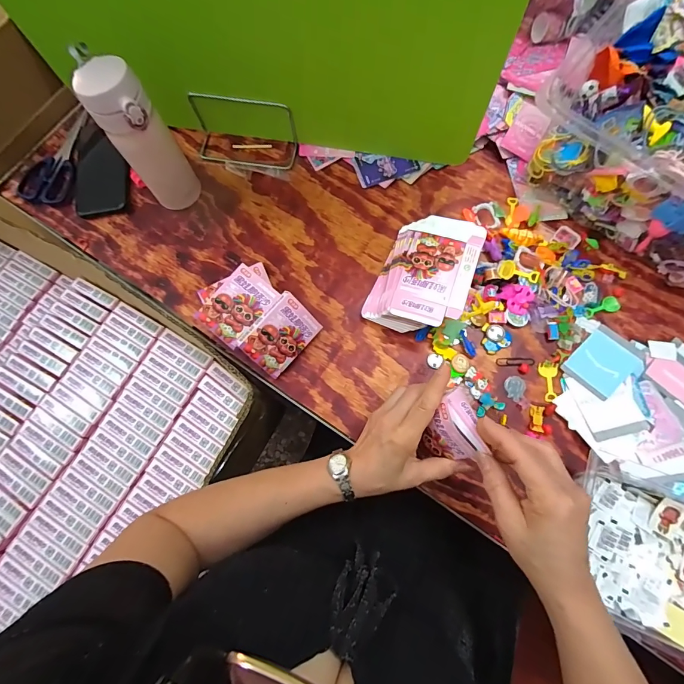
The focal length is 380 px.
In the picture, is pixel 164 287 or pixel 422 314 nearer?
pixel 422 314

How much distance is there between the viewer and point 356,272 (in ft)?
1.76

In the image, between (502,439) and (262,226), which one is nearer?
(502,439)

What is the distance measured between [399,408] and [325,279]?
23.2 cm

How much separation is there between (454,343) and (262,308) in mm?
255

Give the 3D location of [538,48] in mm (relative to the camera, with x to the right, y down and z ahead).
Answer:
(307, -458, 593)

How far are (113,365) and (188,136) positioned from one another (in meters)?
0.38

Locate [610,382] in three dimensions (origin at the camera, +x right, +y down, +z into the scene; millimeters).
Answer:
(332, 51, 469)

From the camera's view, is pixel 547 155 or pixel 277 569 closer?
pixel 277 569

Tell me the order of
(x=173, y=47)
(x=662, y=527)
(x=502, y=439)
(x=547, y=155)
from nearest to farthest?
(x=502, y=439) < (x=662, y=527) < (x=547, y=155) < (x=173, y=47)

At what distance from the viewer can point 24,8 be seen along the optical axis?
0.50 meters

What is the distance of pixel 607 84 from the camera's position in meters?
0.46

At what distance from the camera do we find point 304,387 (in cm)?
49.7

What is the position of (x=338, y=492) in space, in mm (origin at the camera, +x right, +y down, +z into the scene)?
(-4, 151, 379)

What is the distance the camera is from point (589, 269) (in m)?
0.51

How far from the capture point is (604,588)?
16.03 inches

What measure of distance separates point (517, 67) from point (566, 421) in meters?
0.53

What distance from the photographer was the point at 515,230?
1.733ft

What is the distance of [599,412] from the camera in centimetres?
45.6

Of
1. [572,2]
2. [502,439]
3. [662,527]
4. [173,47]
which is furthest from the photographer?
[173,47]

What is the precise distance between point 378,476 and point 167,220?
47.5 cm

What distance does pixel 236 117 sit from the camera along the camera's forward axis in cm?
60.4

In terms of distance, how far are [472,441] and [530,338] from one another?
0.22 metres
